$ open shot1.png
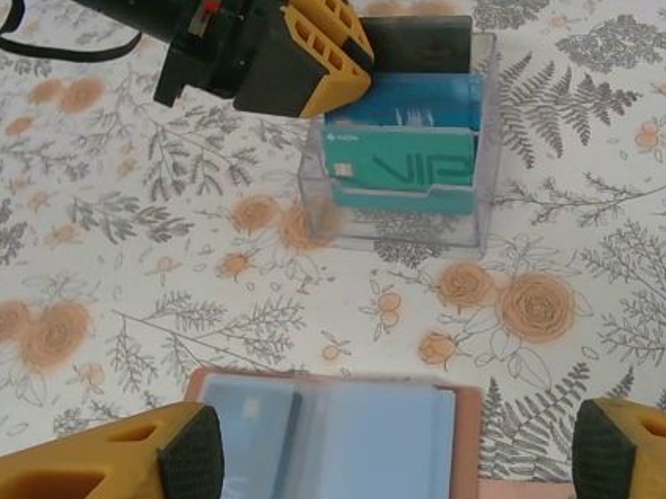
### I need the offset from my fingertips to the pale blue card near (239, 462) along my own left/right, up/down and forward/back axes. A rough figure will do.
Left by 8 cm; down by 18 cm; forward by 15 cm

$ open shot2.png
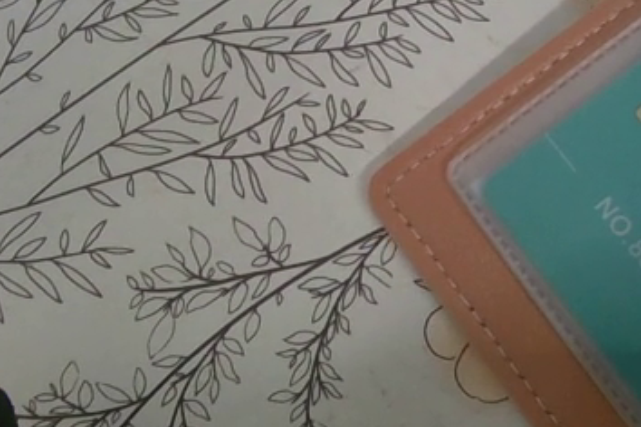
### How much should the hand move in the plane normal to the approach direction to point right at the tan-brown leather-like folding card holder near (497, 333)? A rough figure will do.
Right by 2 cm; up by 0 cm

